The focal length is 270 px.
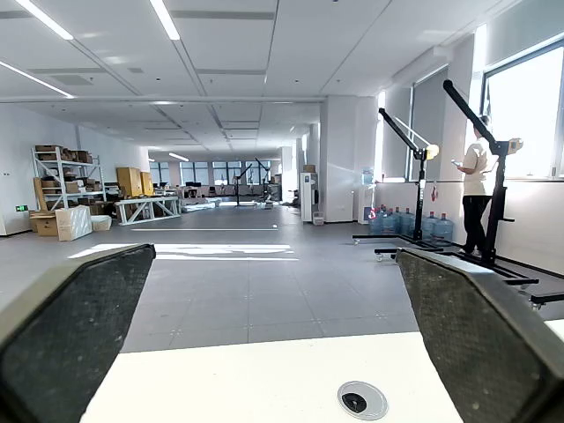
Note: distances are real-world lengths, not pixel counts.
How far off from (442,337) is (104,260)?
0.309 feet

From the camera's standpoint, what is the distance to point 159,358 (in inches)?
15.91

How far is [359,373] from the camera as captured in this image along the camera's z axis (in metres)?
0.36

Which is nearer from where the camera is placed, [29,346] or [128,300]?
[29,346]

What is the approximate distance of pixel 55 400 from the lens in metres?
0.06

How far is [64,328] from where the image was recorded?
2.45 inches

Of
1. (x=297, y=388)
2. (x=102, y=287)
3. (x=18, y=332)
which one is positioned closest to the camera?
(x=18, y=332)

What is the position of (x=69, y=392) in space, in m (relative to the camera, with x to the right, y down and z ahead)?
(-0.052, 0.039, 0.064)

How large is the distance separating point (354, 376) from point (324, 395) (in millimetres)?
54

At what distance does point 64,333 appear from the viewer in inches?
2.45

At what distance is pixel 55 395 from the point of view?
0.06 metres

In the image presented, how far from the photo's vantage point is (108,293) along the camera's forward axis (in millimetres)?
74

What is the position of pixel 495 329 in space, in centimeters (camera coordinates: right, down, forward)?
(4.7, 2.1, 5.8)

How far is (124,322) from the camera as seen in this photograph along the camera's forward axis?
84mm

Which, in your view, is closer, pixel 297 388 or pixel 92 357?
pixel 92 357

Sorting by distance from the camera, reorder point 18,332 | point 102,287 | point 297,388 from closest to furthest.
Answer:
point 18,332
point 102,287
point 297,388

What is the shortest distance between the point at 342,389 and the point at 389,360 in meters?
0.09

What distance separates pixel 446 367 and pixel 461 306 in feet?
0.06

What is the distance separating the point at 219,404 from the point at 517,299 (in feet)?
1.14

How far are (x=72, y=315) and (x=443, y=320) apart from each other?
0.309ft

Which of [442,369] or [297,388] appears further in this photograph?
[297,388]

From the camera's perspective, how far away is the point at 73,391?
66 millimetres

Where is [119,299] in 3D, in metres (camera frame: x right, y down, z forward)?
(-0.048, 0.020, 0.079)
